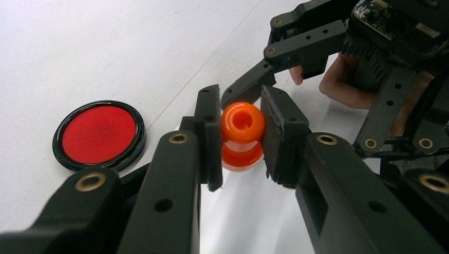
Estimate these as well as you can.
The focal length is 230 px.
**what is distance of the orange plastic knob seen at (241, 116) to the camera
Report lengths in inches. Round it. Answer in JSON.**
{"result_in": 4}

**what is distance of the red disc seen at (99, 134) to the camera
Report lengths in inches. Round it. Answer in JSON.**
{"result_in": 7}

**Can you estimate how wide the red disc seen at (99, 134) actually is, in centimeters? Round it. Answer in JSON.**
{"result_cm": 6}

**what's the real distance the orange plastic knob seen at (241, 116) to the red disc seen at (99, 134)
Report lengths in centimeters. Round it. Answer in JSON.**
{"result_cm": 14}

